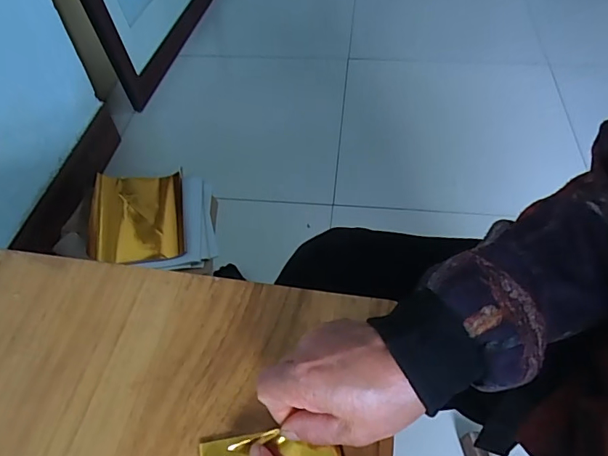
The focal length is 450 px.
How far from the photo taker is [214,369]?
0.339 m

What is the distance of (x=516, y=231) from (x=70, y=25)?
109.2 centimetres

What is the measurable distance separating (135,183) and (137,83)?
0.318 meters

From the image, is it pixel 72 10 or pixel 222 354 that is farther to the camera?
pixel 72 10

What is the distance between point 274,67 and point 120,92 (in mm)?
419

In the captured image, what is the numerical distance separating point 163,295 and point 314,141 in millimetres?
1031

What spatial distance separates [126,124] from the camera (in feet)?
3.907

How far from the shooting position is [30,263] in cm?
40.3

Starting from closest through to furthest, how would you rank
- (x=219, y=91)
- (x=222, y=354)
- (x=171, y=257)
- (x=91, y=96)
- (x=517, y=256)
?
1. (x=517, y=256)
2. (x=222, y=354)
3. (x=171, y=257)
4. (x=91, y=96)
5. (x=219, y=91)

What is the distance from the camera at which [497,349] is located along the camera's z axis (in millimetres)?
252

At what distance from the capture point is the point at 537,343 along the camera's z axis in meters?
0.255

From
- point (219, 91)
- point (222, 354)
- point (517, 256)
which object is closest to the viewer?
point (517, 256)

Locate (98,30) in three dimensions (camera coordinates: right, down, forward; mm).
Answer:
(-491, -472, 1081)

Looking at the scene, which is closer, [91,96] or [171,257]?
[171,257]

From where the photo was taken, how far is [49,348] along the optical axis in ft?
1.166

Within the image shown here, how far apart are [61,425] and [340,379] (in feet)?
0.680

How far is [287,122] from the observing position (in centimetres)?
128.5

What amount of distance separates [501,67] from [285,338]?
1.425 metres

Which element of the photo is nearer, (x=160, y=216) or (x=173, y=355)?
(x=173, y=355)

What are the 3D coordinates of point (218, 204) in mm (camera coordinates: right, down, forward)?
(-195, -54, 1031)

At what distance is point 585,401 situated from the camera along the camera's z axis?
30.6cm

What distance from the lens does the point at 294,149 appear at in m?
1.333

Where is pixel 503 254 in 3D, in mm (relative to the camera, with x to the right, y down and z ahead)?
(120, 16, 271)
